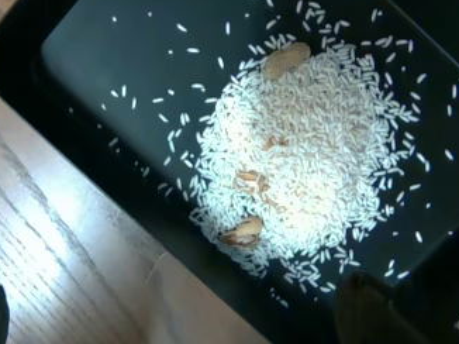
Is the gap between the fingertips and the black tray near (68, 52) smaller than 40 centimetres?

Yes

